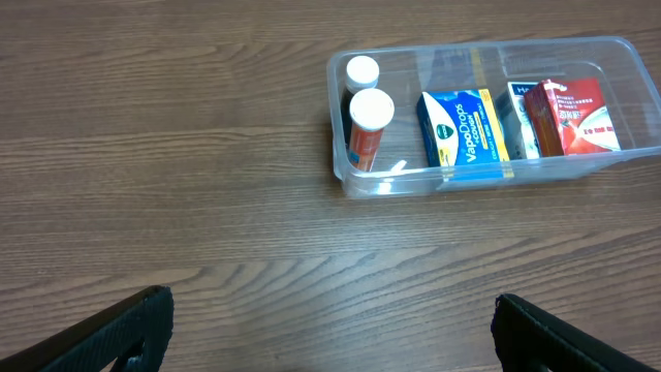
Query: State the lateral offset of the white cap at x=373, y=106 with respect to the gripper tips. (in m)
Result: right 0.032m
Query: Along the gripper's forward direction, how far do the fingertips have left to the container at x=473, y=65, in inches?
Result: about 12.1in
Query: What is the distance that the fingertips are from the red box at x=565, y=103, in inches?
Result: about 14.3in
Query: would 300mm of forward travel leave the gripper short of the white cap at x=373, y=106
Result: no
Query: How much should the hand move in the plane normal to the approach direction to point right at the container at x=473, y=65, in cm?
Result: right 15.2cm, up 3.1cm
